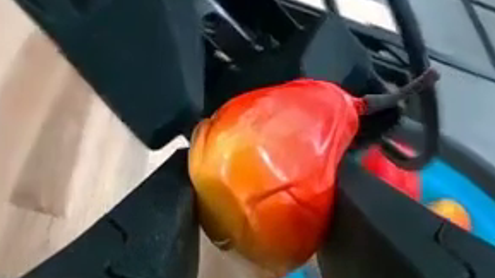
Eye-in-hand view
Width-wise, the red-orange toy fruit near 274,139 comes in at 2.4 cm.
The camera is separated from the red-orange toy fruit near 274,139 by 8.8 cm.
